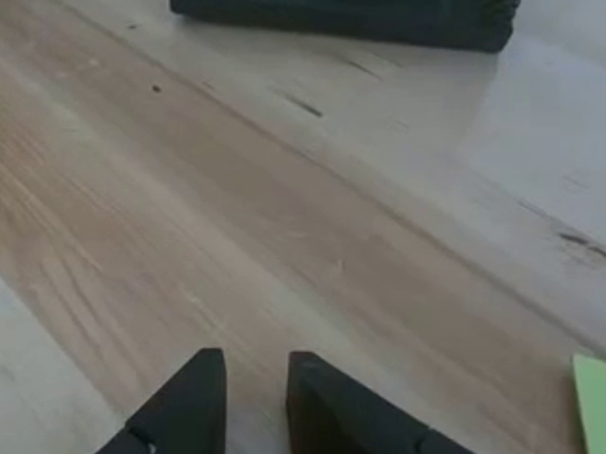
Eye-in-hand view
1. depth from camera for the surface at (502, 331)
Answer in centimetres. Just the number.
12.9
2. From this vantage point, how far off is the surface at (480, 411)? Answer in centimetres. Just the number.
11.5
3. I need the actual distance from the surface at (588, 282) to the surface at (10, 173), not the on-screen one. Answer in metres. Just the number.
0.135
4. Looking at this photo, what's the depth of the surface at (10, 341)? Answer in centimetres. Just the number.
11.3
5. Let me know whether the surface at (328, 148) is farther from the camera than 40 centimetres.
no
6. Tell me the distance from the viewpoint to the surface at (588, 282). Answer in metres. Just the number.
0.140
